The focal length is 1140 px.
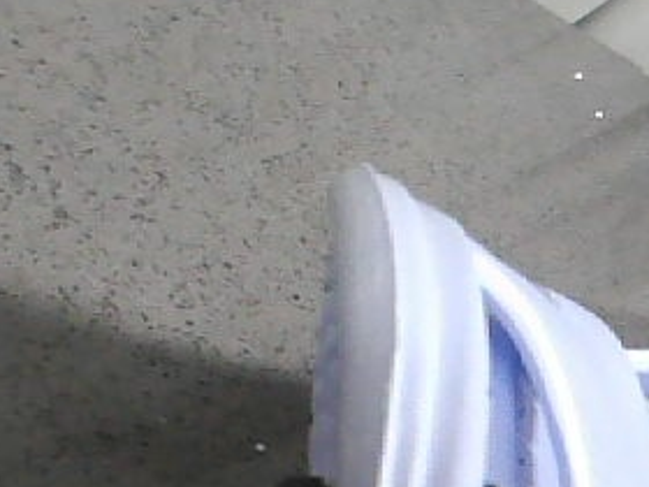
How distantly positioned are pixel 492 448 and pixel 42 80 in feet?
0.716

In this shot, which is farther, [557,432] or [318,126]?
[318,126]

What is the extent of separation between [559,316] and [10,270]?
17.0 centimetres

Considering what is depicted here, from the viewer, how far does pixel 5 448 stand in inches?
10.50

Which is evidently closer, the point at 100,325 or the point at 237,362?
the point at 100,325

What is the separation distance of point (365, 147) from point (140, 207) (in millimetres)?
137

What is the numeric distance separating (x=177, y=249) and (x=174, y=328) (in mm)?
27

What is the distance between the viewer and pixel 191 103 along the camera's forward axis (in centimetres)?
37.4

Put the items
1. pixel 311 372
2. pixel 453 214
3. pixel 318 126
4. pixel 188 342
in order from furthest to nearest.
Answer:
pixel 453 214
pixel 318 126
pixel 311 372
pixel 188 342

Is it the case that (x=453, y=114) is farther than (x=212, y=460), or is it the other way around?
(x=453, y=114)

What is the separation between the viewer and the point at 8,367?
27.7 cm

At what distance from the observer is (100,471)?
28.4 cm

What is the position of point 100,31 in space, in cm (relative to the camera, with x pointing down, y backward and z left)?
(-6.5, -35.5, 6.8)

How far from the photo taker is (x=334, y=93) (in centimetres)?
44.8

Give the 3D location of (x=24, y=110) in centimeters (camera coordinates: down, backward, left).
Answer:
(-3.6, -31.6, 8.1)

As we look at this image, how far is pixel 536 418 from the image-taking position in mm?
150

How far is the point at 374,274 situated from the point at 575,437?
0.044 m

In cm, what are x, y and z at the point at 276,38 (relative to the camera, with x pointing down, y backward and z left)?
(-7.7, -43.2, 1.8)

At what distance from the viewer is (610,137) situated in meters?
0.679

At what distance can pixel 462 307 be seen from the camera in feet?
0.394

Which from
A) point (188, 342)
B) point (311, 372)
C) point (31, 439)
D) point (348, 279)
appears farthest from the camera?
point (311, 372)

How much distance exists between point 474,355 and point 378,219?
0.020 meters

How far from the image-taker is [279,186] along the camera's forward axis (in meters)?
0.394
